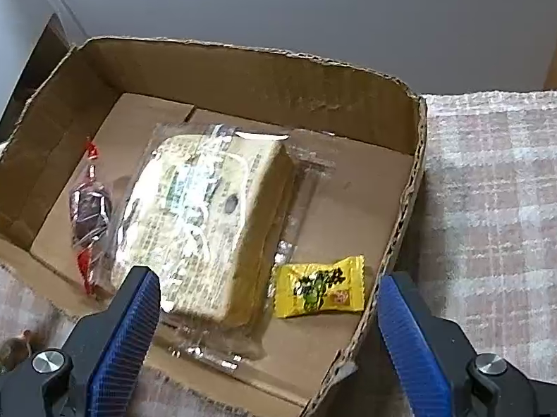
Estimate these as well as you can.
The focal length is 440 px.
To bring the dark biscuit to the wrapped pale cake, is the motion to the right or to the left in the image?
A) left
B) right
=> B
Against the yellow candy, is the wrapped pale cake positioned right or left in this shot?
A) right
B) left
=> B
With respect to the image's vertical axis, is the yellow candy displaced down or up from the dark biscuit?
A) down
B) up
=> A
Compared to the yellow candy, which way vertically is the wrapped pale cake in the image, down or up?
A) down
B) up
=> B
